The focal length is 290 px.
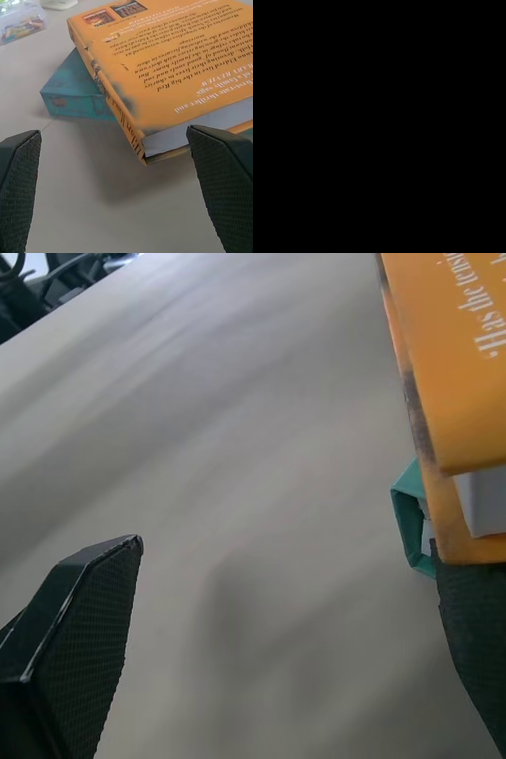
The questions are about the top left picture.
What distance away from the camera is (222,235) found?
8.5cm

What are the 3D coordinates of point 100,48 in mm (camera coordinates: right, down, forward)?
(-22, -67, 241)

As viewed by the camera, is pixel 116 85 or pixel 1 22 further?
pixel 1 22

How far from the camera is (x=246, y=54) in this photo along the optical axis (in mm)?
203

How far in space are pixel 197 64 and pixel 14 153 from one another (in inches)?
6.32

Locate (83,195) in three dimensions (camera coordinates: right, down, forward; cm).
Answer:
(-3.1, 5.0, 20.7)

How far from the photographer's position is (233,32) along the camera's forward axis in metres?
0.225

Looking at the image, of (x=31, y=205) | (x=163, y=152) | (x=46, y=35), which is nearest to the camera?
(x=31, y=205)

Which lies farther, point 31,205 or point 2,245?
point 31,205

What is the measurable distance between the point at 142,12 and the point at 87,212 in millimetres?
193

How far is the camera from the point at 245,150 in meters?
0.080

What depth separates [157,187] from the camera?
203 millimetres

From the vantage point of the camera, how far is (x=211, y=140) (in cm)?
9.1

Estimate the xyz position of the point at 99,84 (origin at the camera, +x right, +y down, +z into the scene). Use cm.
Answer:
(-2.1, -3.3, 22.0)

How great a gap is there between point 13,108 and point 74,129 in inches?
3.38

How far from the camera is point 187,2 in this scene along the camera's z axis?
10.90 inches

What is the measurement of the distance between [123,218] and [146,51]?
0.126 metres

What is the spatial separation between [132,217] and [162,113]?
71 mm

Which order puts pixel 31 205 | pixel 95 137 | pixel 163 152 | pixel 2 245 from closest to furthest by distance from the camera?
1. pixel 2 245
2. pixel 31 205
3. pixel 163 152
4. pixel 95 137

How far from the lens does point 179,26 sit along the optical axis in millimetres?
246

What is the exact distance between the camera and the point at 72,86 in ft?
0.848

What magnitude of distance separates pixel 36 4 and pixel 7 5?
51 mm

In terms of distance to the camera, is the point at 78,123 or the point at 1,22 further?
the point at 1,22
